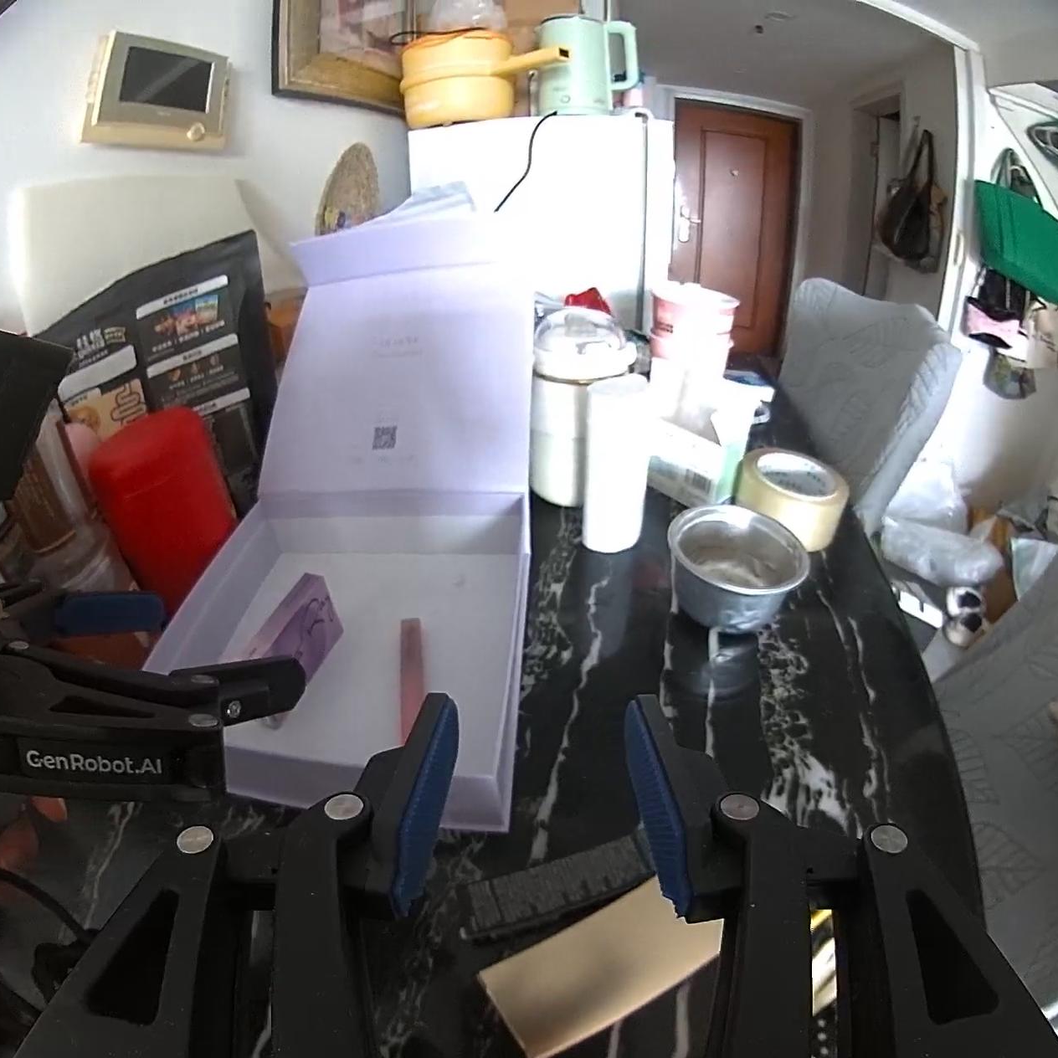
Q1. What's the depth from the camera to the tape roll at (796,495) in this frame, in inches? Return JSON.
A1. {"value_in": 15.1}

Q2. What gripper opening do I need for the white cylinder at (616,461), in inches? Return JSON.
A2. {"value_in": 1.8}

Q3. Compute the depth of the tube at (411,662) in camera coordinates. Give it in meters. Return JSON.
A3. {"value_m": 0.303}

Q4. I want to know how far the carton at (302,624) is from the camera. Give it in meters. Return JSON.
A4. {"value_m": 0.290}

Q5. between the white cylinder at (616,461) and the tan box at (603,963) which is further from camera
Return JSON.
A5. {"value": "white cylinder"}

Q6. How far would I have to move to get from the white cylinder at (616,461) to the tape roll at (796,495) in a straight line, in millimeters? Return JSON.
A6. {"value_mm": 158}

